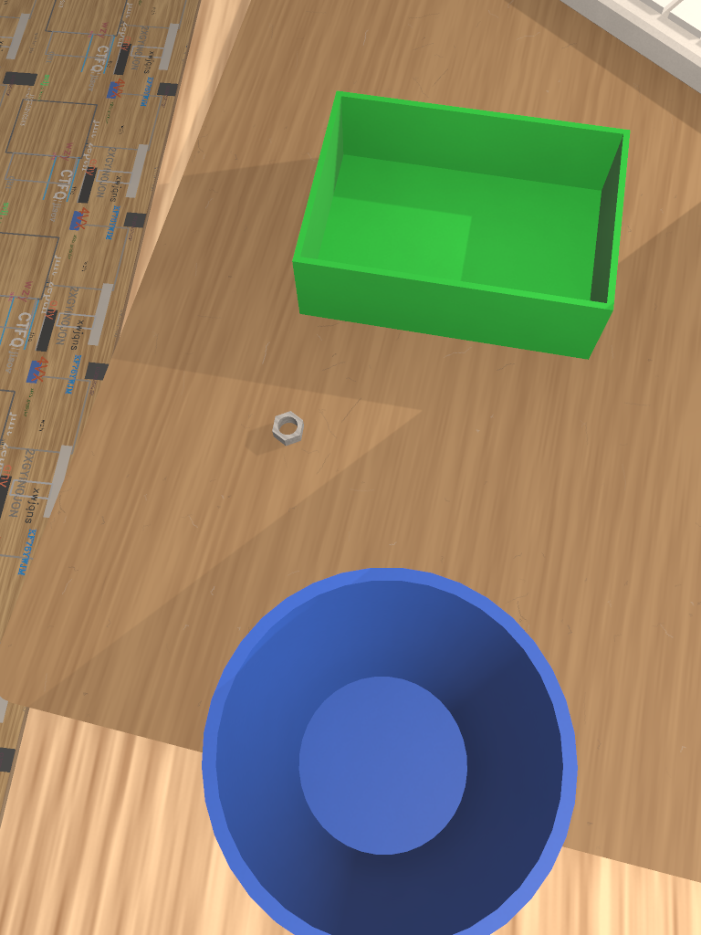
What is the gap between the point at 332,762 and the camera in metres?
0.246

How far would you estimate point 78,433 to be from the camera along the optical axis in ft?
4.172

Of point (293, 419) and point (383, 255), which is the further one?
point (383, 255)

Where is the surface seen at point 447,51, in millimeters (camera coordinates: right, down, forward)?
(41, -174, 351)

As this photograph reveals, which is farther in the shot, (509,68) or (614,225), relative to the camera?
(509,68)

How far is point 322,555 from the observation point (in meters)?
0.273

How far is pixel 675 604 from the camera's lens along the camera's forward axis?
26.4 cm

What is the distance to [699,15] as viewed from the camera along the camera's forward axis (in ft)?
1.091

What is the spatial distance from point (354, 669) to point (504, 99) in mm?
237

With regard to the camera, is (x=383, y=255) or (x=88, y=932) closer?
(x=88, y=932)

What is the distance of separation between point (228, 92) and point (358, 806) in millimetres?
277

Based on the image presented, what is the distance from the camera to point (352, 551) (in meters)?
0.273

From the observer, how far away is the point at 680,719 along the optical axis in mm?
252

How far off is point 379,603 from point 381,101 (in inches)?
7.50

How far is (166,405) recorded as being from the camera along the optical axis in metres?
0.293

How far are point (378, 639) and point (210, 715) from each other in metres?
0.059

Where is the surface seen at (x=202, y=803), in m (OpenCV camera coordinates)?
(-0.044, 0.100, 0.249)

